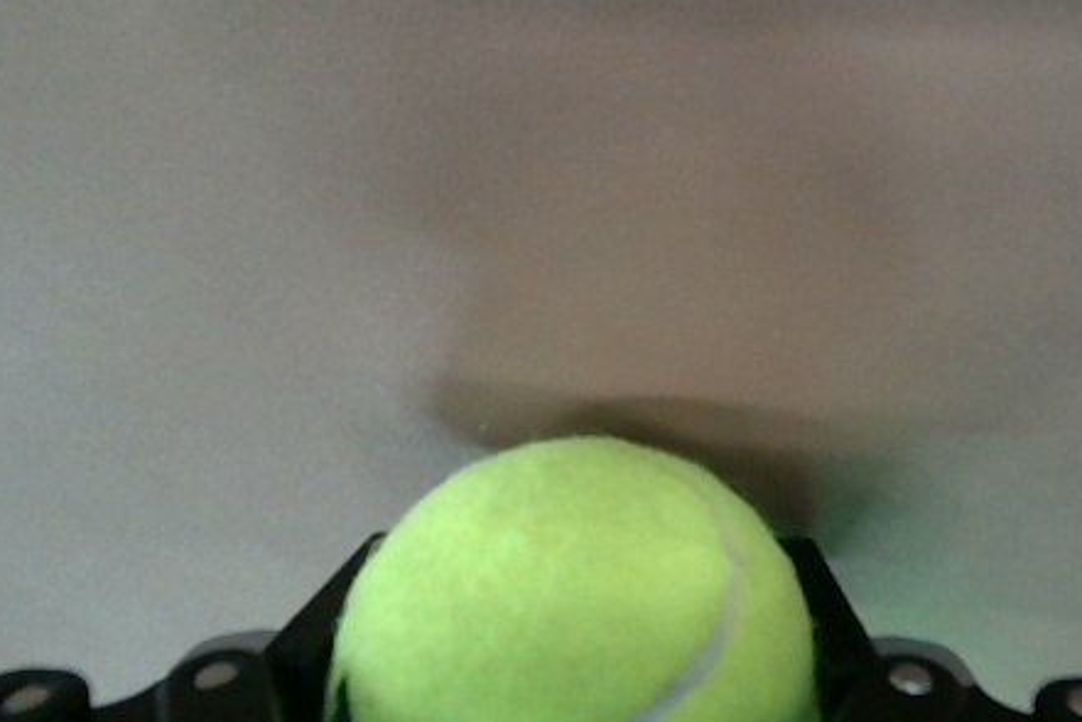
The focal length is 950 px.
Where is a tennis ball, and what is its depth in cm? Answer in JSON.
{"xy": [575, 634], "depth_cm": 10.8}
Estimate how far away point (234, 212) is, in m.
0.133
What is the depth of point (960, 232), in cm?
11.3
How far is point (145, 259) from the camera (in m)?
0.142
